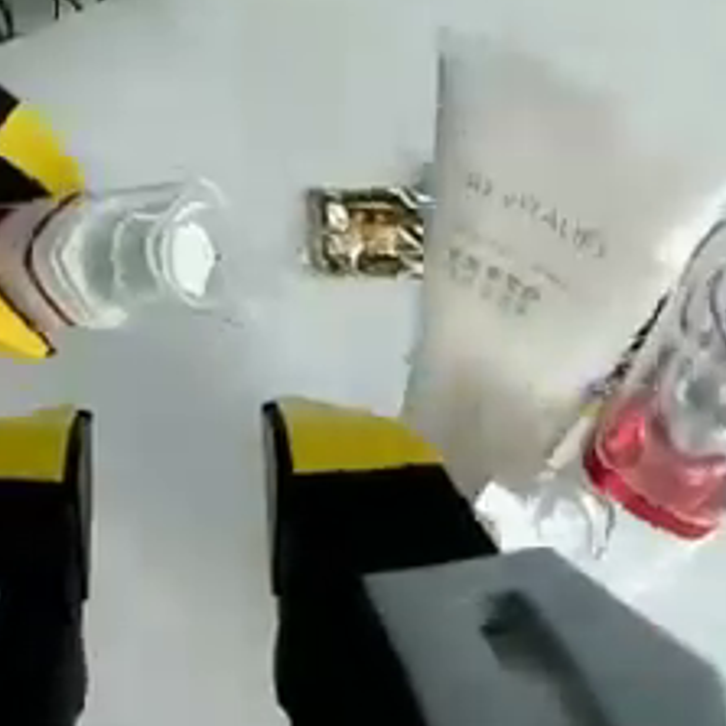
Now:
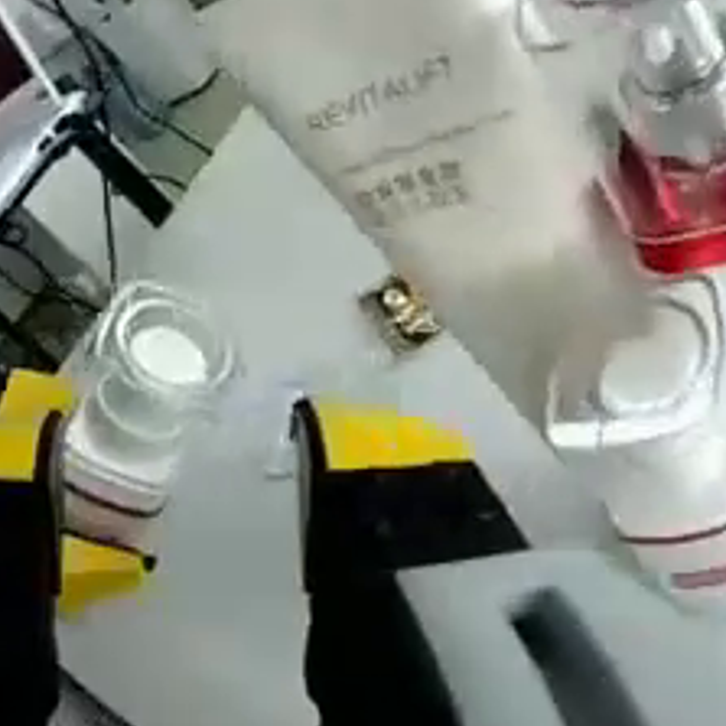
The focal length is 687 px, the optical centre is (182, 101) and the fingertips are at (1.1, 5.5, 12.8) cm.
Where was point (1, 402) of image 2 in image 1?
out of view
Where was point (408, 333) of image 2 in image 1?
[329, 255]
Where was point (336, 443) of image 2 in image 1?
[303, 448]
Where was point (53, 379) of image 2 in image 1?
[34, 112]
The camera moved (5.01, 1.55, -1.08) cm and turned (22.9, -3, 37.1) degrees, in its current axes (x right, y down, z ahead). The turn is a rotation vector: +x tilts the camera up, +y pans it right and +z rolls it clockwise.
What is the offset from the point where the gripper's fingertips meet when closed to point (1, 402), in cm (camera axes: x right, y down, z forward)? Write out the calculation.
Same point in image 1: out of view, so can't triangulate
Depth ≈ 17.4 cm
Right of the camera ≈ -5.1 cm
Down from the camera ≈ 8.4 cm
From the fingertips = (right, down, depth) - fingertips = (-5.1, 8.4, 17.4) - (1.1, 5.5, 12.8) = (-6.2, 2.9, 4.6) cm
Between the fingers? no
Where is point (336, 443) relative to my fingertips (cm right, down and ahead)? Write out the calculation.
Same point in image 1: (303, 448)
Lens distortion: too large to triangulate
Depth ≈ 9.1 cm
Right of the camera ≈ 2.3 cm
Down from the camera ≈ 5.1 cm
From the fingertips = (right, down, depth) - fingertips = (2.3, 5.1, 9.1) - (1.1, 5.5, 12.8) = (1.2, -0.4, -3.7) cm
Between the fingers? maybe
